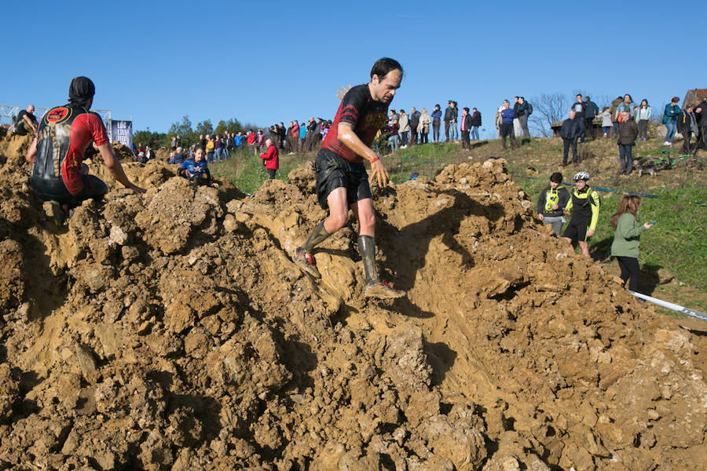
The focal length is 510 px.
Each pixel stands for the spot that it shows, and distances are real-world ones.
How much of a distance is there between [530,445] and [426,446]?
2.57ft

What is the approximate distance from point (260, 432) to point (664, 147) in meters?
18.4

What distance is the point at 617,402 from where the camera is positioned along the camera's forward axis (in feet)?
14.2

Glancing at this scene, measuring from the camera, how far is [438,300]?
4926 millimetres

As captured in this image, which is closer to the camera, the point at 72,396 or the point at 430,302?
the point at 72,396

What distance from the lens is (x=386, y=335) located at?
12.9 ft

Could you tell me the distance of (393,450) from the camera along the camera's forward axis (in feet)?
10.2

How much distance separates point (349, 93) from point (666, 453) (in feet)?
12.5

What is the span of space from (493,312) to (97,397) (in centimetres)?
340

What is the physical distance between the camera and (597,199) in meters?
8.73

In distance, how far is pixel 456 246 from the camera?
5551 millimetres

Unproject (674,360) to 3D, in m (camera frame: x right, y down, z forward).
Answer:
(2.78, 1.09, 4.45)

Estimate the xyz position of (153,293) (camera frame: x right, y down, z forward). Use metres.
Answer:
(-1.41, 0.41, 3.63)

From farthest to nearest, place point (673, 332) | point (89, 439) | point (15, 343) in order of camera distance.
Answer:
point (673, 332)
point (15, 343)
point (89, 439)

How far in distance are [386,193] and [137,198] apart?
2897 mm

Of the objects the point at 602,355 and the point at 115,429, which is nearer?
the point at 115,429

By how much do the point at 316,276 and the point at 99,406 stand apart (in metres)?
1.92

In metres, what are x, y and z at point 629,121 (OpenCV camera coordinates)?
(7.49, -3.10, 13.93)

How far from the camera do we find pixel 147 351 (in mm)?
3262

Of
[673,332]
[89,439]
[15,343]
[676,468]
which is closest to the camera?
[89,439]

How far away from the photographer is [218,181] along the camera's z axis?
7.55m

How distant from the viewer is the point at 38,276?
11.6 ft

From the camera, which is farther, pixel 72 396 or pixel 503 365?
pixel 503 365
